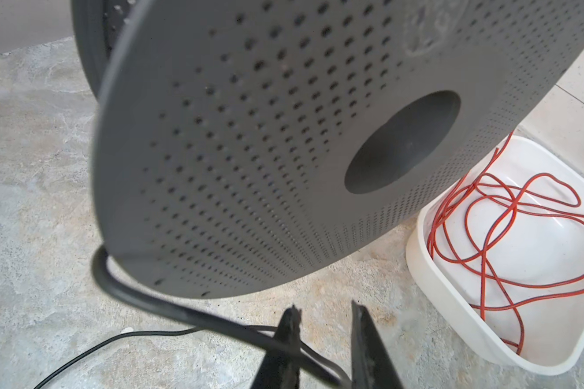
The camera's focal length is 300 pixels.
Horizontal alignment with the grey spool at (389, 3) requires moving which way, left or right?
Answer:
right
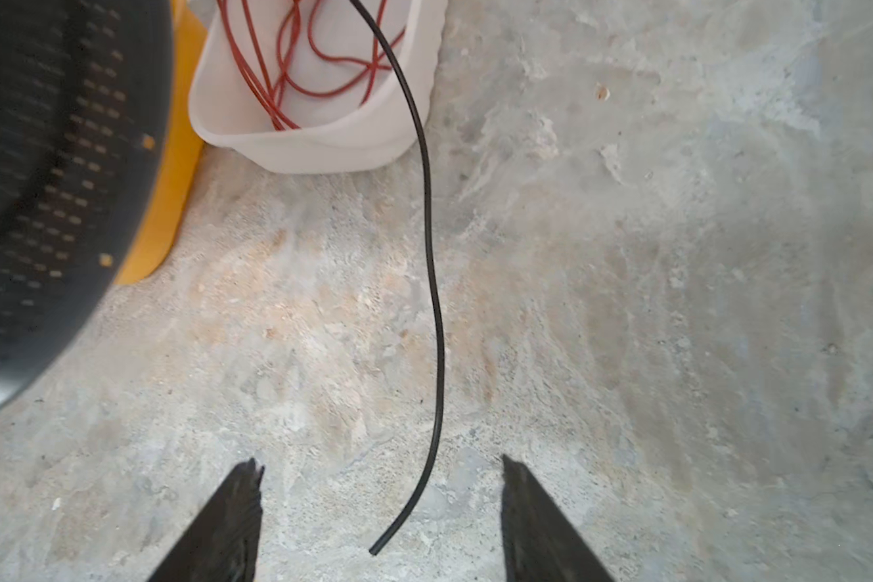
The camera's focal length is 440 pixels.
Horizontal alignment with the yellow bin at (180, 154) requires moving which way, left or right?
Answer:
left
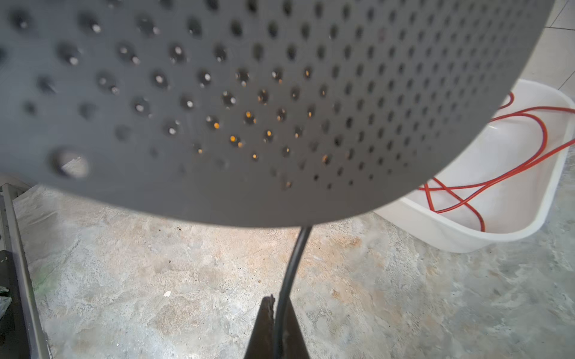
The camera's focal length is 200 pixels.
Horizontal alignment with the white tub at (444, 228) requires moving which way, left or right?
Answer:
right
